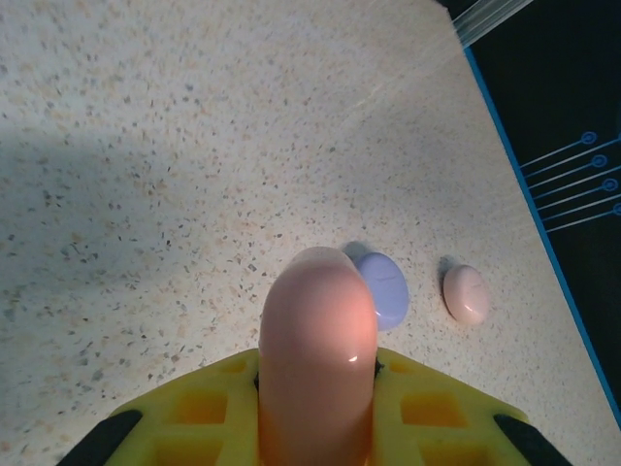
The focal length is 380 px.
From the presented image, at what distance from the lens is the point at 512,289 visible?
1.330ft

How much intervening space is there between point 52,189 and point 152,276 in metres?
0.051

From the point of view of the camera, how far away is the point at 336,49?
32.9cm

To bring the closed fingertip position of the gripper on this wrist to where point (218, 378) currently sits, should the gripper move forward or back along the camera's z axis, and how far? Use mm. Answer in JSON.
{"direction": "back", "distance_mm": 17}

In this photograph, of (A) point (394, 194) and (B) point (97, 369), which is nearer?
(B) point (97, 369)

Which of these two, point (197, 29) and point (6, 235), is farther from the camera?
point (197, 29)

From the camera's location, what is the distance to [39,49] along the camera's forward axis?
162 mm

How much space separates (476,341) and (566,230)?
0.359 metres

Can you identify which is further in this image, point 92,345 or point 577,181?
point 577,181

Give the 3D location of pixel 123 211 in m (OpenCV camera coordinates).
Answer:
(-0.081, -0.009, 0.163)

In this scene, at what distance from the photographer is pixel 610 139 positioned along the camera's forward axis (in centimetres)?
52.1

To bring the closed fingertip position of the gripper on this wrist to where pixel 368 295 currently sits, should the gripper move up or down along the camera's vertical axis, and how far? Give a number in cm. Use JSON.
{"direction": "up", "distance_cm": 2.2}

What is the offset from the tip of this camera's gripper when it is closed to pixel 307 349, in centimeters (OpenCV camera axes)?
(-0.2, -1.5, -2.9)

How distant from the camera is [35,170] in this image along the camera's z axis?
0.477ft

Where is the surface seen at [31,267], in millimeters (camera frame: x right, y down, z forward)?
(-100, 13, 135)

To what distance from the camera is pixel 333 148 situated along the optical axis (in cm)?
27.8

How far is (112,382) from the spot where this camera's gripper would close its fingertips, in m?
0.091

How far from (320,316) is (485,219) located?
407 millimetres

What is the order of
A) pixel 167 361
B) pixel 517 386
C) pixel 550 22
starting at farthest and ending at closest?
pixel 550 22 → pixel 517 386 → pixel 167 361

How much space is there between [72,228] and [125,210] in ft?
0.074

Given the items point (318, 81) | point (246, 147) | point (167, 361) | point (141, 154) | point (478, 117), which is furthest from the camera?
point (478, 117)

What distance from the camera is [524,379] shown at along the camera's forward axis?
35.6 centimetres

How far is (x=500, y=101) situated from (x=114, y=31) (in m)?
0.612

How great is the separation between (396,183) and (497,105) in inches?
16.72

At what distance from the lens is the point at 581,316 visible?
0.557 metres

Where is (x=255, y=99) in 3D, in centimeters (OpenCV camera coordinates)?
(-3.5, -8.5, 24.1)

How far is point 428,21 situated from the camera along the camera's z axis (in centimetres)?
52.2
